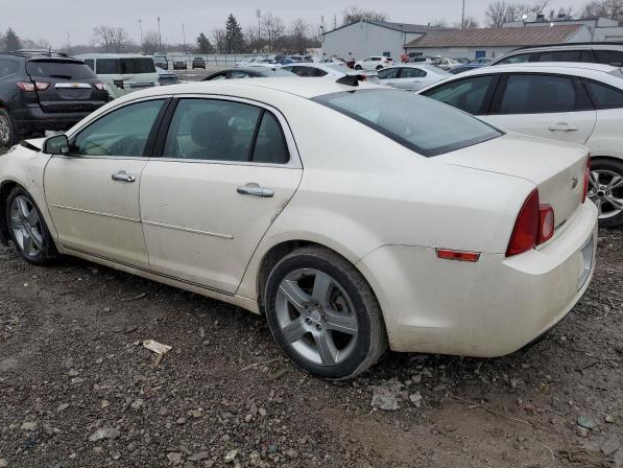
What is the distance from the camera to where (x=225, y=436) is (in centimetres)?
263

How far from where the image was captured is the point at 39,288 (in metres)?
4.30

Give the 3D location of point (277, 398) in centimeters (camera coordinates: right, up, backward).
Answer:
(-18, -86, -289)

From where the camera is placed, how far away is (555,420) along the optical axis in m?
2.66

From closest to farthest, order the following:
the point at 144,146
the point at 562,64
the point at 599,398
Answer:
the point at 599,398 → the point at 144,146 → the point at 562,64

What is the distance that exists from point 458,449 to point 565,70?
4.39 meters

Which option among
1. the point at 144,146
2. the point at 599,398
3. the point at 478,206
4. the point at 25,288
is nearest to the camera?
the point at 478,206

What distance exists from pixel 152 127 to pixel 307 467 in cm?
233

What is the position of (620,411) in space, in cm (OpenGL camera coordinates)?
(150, -86, -271)

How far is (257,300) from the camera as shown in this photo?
3.19 m

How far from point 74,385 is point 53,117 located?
27.1 feet

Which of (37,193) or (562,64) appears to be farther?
(562,64)

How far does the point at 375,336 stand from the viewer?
8.90 feet

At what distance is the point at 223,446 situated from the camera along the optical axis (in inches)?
101

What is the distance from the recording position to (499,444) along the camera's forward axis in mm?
2521

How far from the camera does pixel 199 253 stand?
333 centimetres

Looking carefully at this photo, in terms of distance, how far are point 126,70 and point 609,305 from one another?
53.0 feet

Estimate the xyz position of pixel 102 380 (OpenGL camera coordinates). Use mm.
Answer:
(-1168, -820, -3091)

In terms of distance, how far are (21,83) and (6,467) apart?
359 inches

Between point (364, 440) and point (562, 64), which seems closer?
point (364, 440)

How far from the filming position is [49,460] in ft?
8.22

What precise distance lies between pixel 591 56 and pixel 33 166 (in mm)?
8328

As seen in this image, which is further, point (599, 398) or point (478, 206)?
point (599, 398)
